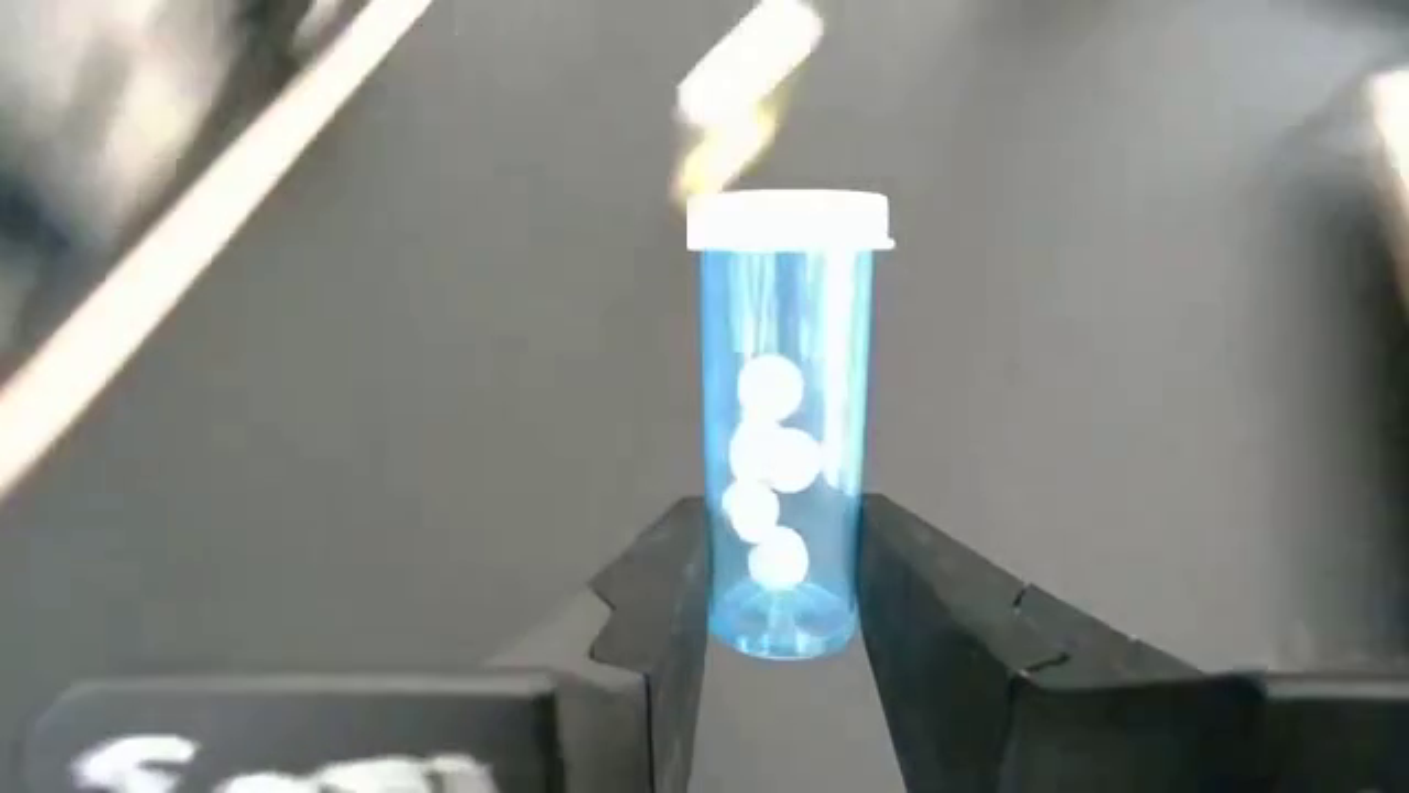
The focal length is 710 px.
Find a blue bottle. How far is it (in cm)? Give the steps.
Position in the image: (784, 243)
Edges: (789, 190), (789, 657)
Apparent size = 657 − 190 = 467 px
True size ≈ 6.4 cm
Depth = focal length × true size ÷ apparent size = 710 × 6.4 ÷ 467 = 9.7 cm
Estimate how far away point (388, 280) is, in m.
0.255
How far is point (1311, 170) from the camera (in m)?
0.385
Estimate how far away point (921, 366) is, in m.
0.284
